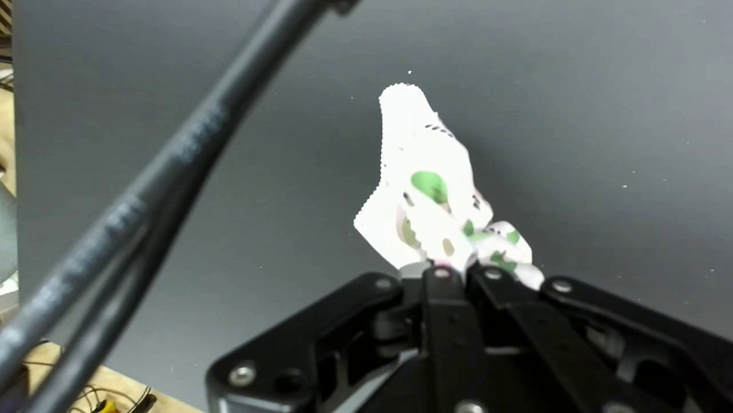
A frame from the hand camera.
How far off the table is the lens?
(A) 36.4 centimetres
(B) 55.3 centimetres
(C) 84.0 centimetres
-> A
